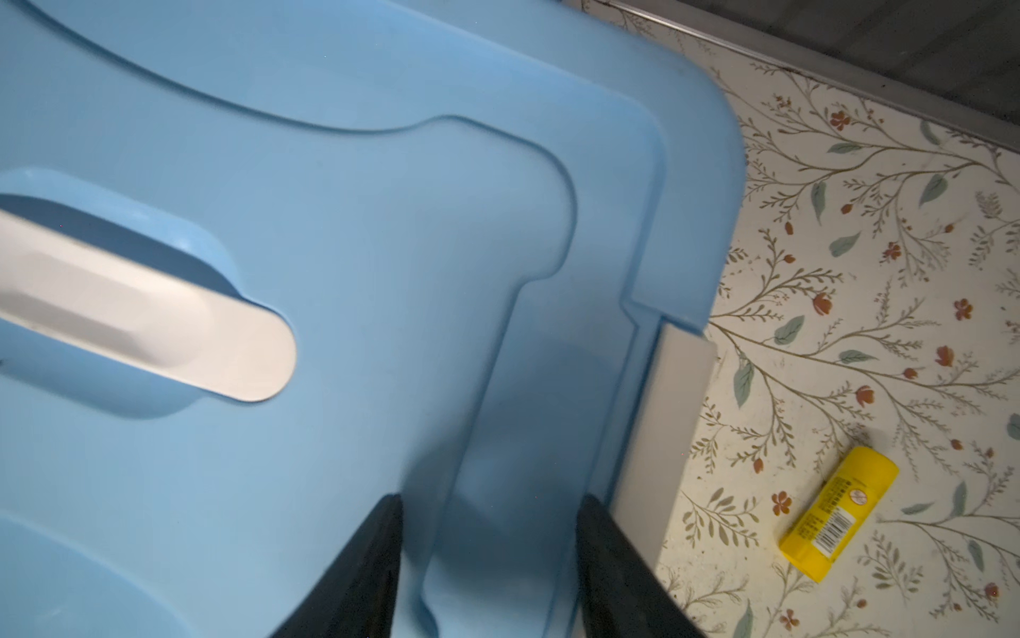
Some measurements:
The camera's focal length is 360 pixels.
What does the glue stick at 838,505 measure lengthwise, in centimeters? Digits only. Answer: 9.8
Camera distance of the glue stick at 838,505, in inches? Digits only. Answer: 10.1
